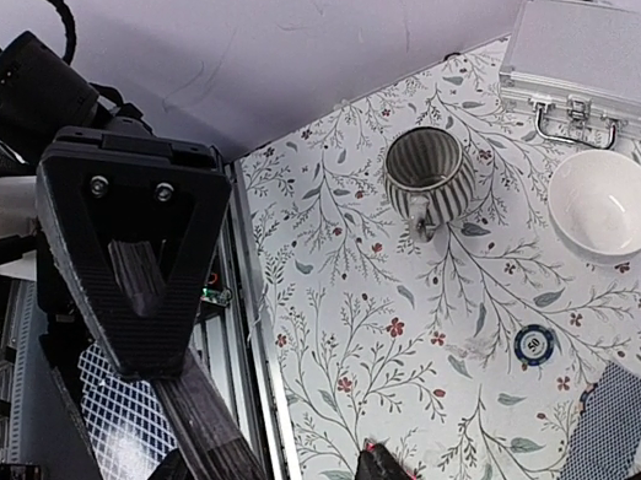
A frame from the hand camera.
As viewed by the camera, the gripper fingers sit, relative to the white bowl at <603, 198>, on the left.
Decreasing the gripper's distance from the striped mug requires a lateral move to the right.
